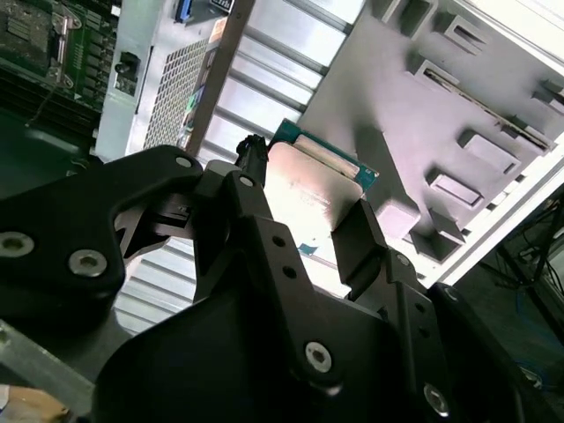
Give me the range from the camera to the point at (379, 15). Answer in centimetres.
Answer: 26.6 centimetres
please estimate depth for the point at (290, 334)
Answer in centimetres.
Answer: 6.4 centimetres
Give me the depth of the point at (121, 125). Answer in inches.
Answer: 7.1 inches
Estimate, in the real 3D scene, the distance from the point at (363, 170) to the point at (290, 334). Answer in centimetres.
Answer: 9.7 centimetres
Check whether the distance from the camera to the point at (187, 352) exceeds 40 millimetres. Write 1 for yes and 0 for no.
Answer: 1
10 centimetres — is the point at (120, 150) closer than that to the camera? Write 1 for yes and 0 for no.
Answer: 0
